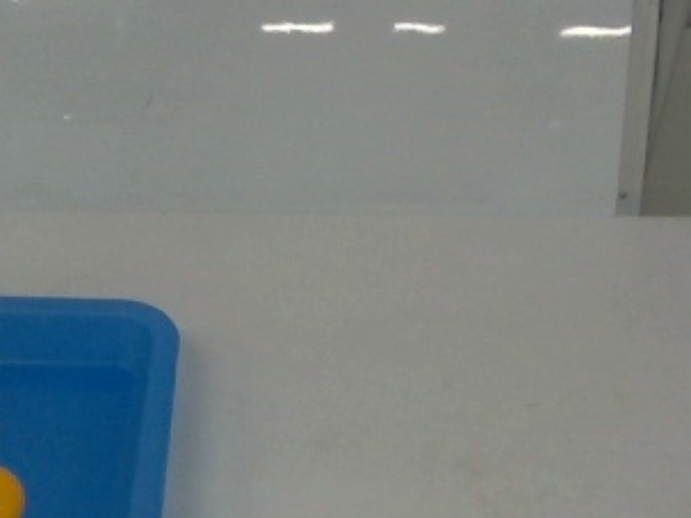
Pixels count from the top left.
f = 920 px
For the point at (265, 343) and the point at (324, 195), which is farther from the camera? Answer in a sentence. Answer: The point at (324, 195) is the farther one.
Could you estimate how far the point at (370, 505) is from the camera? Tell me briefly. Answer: 0.442 metres or so.
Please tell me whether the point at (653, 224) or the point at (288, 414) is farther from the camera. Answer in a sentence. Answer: The more distant is the point at (653, 224).
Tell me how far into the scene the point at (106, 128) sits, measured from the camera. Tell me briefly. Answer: Estimated at 0.641 metres.
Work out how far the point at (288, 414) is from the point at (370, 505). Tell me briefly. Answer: Estimated: 0.069 metres.
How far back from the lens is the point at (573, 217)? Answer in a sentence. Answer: It's about 0.683 metres away.
